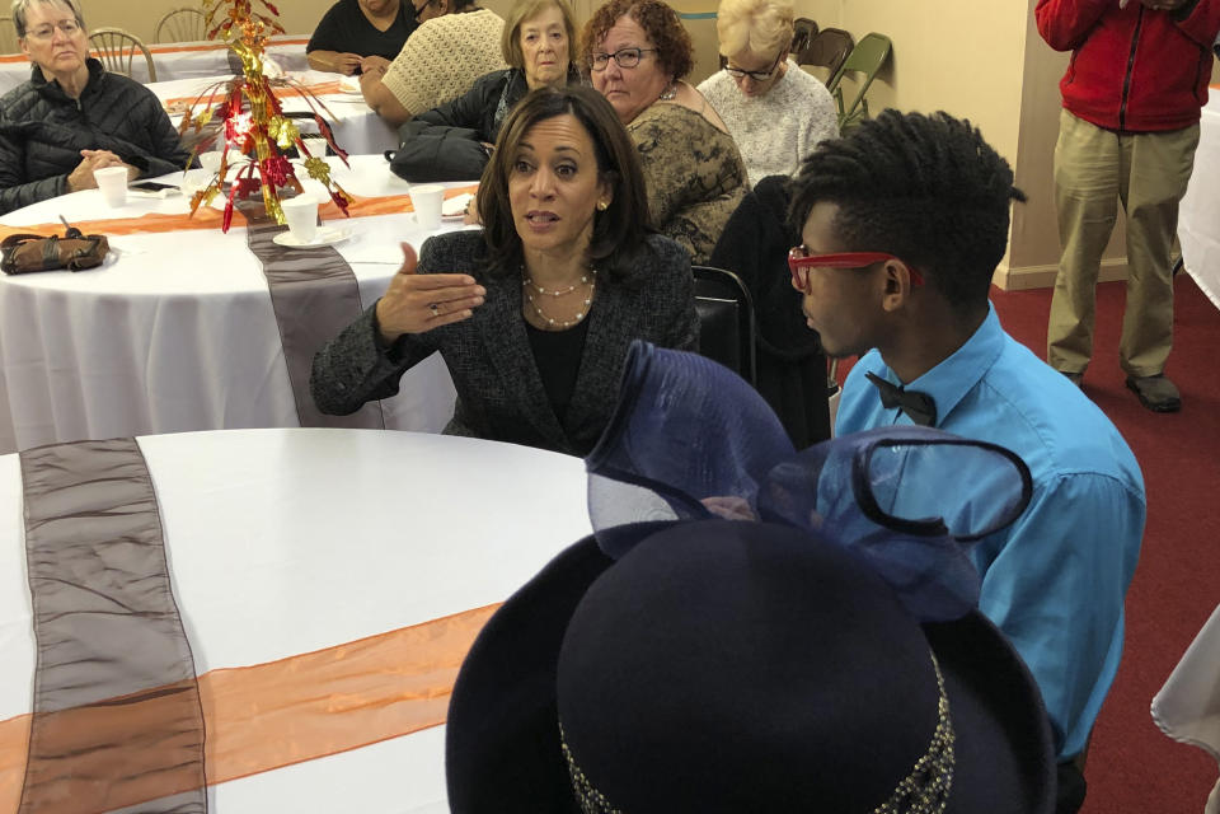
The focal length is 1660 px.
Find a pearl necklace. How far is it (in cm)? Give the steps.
Location: (559, 293)
Edges: (526, 300), (592, 298)
Span in the image = √((592 - 526)² + (300 - 298)²) = 66 px
True span ≈ 9.6 cm
Distance = focal length × true span / span in the image = 1660 × 9.6 / 66 = 241.5 cm
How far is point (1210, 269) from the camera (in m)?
3.524
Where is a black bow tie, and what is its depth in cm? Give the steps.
Location: (906, 401)
Edges: (864, 374), (935, 419)
Span in the image = √((935 - 864)² + (419 - 374)²) = 84 px
True span ≈ 9.1 cm
Distance = focal length × true span / span in the image = 1660 × 9.1 / 84 = 179.8 cm
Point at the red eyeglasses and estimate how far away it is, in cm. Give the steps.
Location: (835, 262)
Edges: (788, 263), (923, 276)
Span in the image = √((923 - 788)² + (276 - 263)²) = 136 px
True span ≈ 14.8 cm
Distance = focal length × true span / span in the image = 1660 × 14.8 / 136 = 180.6 cm
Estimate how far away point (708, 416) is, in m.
1.274
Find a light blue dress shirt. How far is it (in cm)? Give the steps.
Location: (1056, 525)
Edges: (972, 338), (1087, 739)
Span in the image = √((1087 - 972)² + (739 - 338)²) = 417 px
True span ≈ 42.4 cm
Distance = focal length × true span / span in the image = 1660 × 42.4 / 417 = 168.8 cm
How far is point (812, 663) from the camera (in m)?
1.181
